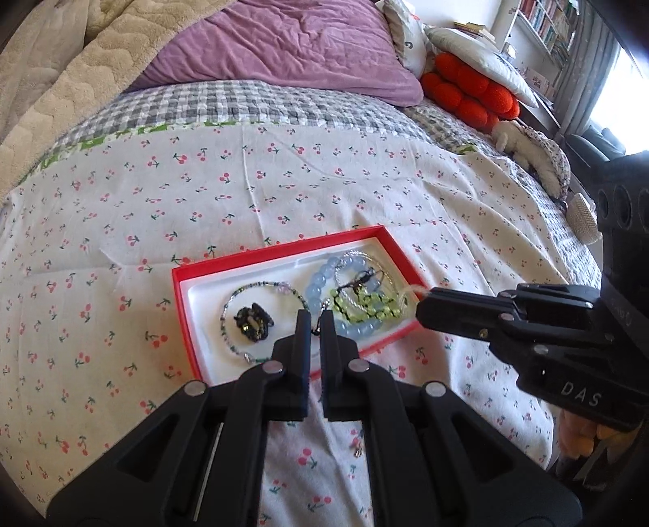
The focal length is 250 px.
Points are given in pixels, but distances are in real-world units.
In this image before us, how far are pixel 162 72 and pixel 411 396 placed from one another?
0.594 m

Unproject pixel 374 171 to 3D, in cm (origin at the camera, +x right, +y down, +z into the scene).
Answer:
(9.2, -13.0, 36.1)

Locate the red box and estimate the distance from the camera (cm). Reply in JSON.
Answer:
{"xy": [183, 293], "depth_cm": 14.8}

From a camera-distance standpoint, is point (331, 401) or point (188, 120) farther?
point (188, 120)

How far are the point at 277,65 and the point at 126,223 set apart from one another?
465mm

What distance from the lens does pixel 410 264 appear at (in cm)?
19.7

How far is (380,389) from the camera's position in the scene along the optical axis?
6.5cm

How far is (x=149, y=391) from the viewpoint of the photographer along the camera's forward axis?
13.0 cm

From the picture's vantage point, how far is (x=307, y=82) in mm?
468

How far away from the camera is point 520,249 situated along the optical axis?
313 millimetres

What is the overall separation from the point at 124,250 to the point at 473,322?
10.55 inches

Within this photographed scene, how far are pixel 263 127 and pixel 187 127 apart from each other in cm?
10.2

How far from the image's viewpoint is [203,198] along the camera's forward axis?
24.3 centimetres

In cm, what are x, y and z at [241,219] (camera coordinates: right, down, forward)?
(-7.1, -3.5, 23.5)

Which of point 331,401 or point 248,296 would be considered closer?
point 331,401

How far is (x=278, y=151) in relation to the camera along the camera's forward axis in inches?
12.09

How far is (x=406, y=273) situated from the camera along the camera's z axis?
0.661ft

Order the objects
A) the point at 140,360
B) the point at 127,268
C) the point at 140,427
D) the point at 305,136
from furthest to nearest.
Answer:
the point at 305,136 > the point at 127,268 > the point at 140,360 > the point at 140,427
